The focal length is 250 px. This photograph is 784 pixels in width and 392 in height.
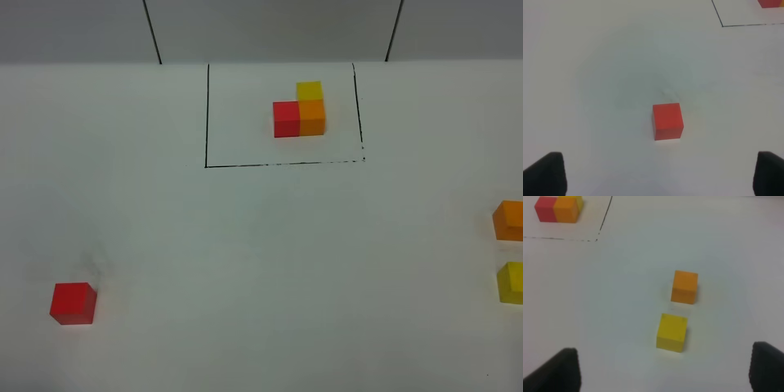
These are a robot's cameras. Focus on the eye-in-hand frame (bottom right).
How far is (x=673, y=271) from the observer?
19.45 inches

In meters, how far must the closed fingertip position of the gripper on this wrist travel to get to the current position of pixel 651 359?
0.263

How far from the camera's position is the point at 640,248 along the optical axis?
537mm

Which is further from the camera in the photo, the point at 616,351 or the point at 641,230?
the point at 641,230

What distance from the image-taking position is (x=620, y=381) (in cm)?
35.3

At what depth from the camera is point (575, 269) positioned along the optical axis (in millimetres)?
493

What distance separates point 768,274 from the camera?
49.3cm

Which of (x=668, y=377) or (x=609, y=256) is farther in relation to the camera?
(x=609, y=256)

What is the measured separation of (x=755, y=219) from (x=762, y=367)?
0.584 meters

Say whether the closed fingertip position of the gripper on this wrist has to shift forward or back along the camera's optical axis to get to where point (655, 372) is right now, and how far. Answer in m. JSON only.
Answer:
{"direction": "forward", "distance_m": 0.242}

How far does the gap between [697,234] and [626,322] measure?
0.282 meters

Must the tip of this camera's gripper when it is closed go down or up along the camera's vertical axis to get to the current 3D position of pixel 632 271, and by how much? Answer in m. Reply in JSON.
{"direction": "up", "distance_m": 0.075}

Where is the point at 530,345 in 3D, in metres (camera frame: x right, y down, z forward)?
(-0.191, 0.079, 0.386)

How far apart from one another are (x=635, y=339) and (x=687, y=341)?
3.29 inches

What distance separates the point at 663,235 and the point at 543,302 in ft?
0.949

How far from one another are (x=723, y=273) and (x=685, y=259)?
81 mm

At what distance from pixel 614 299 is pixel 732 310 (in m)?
0.210

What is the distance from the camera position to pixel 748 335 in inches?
15.92

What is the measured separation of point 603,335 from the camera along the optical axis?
0.399 metres

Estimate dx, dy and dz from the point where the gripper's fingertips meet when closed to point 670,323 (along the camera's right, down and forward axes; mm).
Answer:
(22, 14, 251)

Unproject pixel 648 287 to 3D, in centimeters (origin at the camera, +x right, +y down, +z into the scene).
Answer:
(-1.1, -1.3, 46.6)

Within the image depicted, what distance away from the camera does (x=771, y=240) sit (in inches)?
22.03

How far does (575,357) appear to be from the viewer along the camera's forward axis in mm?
114

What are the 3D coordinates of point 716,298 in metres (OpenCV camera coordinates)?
(0.113, 0.007, 0.452)

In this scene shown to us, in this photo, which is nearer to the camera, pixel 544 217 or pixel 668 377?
pixel 668 377
